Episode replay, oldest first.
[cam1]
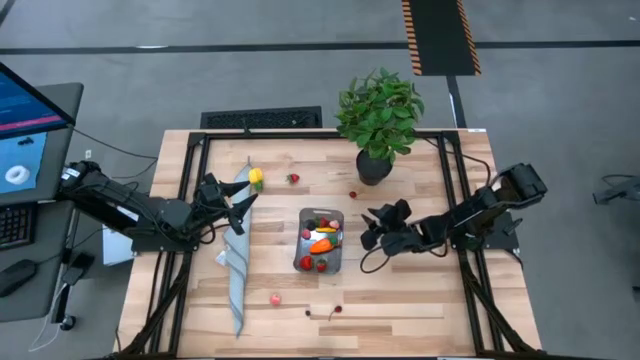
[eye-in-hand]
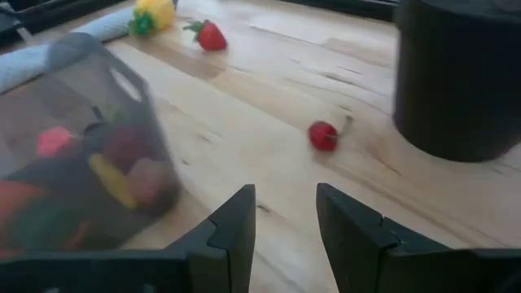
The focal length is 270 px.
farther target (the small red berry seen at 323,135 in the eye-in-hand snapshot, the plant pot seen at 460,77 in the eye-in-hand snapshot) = small red berry
